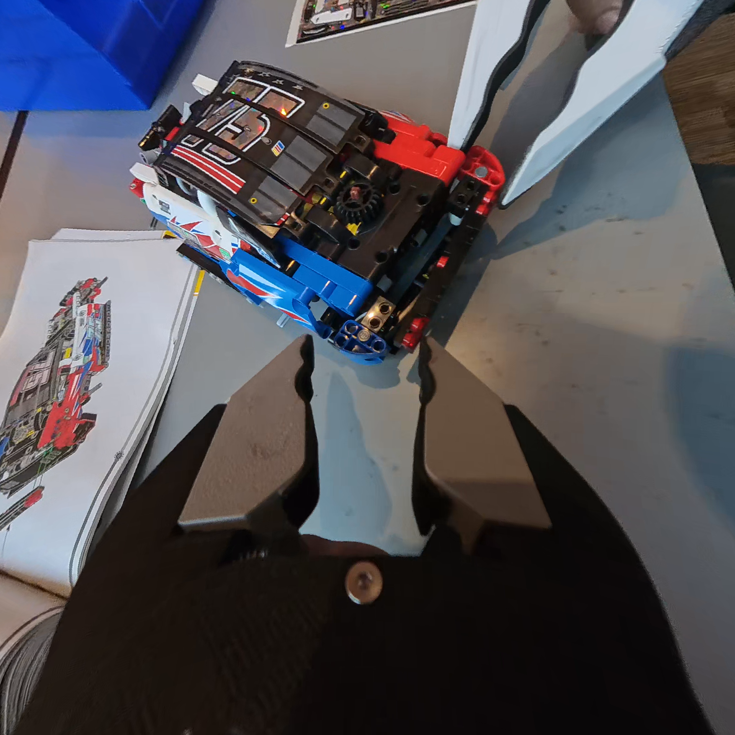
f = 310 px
Query: Now find how far pixel (659, 544) is from pixel (667, 600). (Unit: mm) Say it as you would aloud.
Result: Twenty millimetres.
Query: Now find how far pixel (86, 114) is from pixel (442, 621). (Unit: mm) Say it as you would aloud.
Result: Five hundred seventeen millimetres.
Query: Now find how far pixel (381, 353) is from pixel (318, 355). (Unit: mm) Say it as you would aloud.
Result: Sixty-one millimetres.
Query: Pick the nearer of pixel (86, 114) and pixel (35, 622).
Result: Pixel (35, 622).
Query: Is pixel (659, 544) nearer to the camera than pixel (318, 355), or the other way round?
Result: Pixel (659, 544).
Query: When you look at this photo, can you tell me which of the two, pixel (667, 600) or pixel (442, 621), is positioned farther away from the camera that took it?
Result: Pixel (667, 600).
Query: Say the depth of pixel (381, 353). (Unit: mm) Say it as you would aloud.
Result: One hundred forty-four millimetres.
